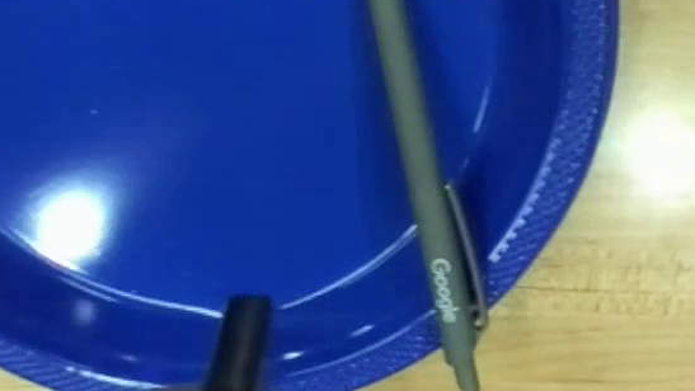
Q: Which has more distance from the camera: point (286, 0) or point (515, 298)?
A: point (515, 298)
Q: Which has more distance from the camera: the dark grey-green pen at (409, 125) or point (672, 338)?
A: point (672, 338)
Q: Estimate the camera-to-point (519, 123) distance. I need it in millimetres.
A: approximately 263mm
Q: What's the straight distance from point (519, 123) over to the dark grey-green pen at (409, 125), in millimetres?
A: approximately 31mm
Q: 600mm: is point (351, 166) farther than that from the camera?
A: no
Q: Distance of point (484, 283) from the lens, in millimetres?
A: approximately 275mm
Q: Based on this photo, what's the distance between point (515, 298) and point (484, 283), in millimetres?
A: approximately 31mm
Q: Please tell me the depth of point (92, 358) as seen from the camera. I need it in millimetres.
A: approximately 280mm
